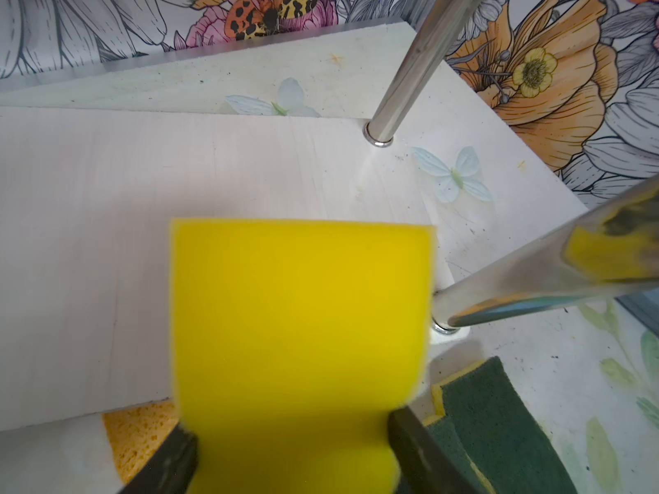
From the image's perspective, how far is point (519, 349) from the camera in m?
0.302

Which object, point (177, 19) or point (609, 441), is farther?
point (177, 19)

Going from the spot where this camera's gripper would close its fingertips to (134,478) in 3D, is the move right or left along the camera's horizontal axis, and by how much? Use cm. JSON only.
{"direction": "left", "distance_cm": 3.0}

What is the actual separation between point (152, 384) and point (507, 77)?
2.092 feet

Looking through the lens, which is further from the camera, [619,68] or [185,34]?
[619,68]

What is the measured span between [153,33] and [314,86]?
0.214 metres

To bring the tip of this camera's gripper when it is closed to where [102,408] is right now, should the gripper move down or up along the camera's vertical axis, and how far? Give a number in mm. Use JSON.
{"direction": "down", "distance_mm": 29}

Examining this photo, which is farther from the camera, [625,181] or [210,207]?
[625,181]

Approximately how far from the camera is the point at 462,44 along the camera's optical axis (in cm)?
53.4

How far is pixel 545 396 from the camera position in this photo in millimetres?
290

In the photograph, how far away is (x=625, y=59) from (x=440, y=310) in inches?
17.94

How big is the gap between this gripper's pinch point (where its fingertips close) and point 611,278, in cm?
13.0

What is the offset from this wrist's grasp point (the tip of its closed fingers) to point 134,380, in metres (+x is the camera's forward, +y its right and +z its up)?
(0.045, -0.093, -0.018)

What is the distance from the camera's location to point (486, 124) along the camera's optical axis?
1.482 feet

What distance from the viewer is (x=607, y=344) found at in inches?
13.35

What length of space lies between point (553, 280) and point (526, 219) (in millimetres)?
292

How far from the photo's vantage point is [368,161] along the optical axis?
0.254m

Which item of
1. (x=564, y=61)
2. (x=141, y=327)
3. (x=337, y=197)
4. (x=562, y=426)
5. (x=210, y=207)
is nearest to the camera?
(x=141, y=327)

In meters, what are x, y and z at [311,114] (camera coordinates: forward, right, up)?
(0.352, -0.024, 0.159)

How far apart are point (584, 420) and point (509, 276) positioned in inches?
9.36

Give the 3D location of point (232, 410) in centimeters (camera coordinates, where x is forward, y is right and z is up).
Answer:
(6.7, -2.4, -3.7)

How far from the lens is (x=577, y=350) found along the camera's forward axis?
0.323 metres

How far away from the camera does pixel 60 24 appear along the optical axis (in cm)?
26.1

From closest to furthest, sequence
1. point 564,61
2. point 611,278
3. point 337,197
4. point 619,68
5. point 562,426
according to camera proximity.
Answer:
point 611,278
point 337,197
point 562,426
point 619,68
point 564,61

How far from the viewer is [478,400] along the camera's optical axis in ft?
0.789

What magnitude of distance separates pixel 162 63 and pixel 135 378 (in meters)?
0.357

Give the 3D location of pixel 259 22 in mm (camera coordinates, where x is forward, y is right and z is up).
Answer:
(397, -105, 314)
